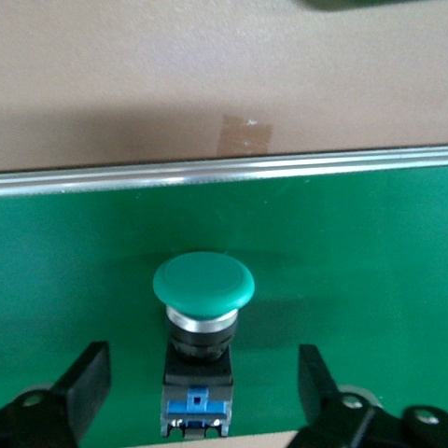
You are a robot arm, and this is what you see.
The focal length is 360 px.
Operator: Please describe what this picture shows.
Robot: A push button switch with a round green cap is seen against a green surface with a metallic edge, between two black gripper fingers, with a beige surface beyond.
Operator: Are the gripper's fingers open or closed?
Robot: Open
Operator: What's the left/right, up/down, in/out move that gets the jaws onto the green button at pixel (202, 321)?
Robot: It's 0 millimetres left, 26 millimetres up and 23 millimetres back.
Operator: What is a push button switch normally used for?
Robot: Operating a machine or circuit
